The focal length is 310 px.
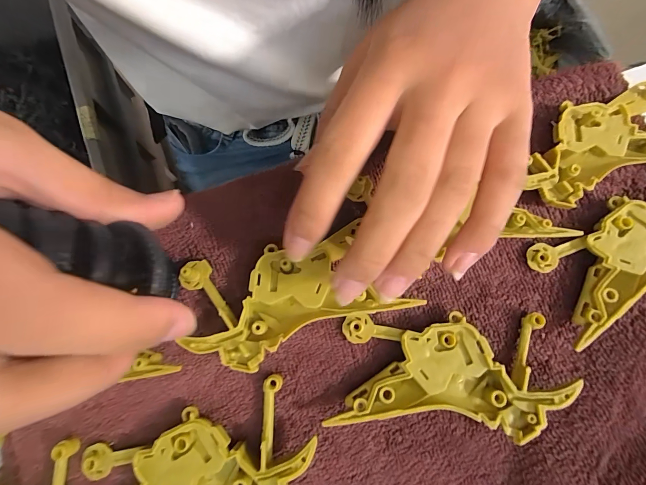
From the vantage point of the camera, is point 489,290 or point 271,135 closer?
point 489,290

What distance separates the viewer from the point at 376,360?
0.147 meters

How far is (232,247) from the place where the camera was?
15.7cm

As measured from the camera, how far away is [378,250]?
10.4 centimetres

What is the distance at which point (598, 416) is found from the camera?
0.439 ft

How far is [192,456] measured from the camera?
13.4cm

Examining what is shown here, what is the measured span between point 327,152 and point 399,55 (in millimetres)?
42

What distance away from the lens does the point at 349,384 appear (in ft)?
0.477

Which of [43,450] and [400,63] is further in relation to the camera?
[43,450]

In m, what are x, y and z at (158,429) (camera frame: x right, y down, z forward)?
(-0.075, 0.085, 0.143)

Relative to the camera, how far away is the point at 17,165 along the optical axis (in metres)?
0.092

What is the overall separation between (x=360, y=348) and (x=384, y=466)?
51mm

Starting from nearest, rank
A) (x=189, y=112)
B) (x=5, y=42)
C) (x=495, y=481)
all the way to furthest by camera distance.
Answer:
(x=495, y=481) < (x=189, y=112) < (x=5, y=42)

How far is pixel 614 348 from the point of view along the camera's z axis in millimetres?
142

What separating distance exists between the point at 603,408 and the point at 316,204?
6.00 inches

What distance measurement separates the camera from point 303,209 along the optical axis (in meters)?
0.112

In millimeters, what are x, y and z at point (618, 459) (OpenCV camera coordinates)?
(129, 95, 135)

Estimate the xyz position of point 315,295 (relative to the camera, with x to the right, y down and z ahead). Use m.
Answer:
(-0.003, 0.024, 0.144)

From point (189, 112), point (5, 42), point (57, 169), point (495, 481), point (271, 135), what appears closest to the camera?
point (57, 169)

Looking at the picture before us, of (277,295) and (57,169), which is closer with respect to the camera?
(57,169)

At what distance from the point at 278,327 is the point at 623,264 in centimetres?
16.2

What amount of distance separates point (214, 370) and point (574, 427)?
0.162 m

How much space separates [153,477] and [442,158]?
6.68 inches
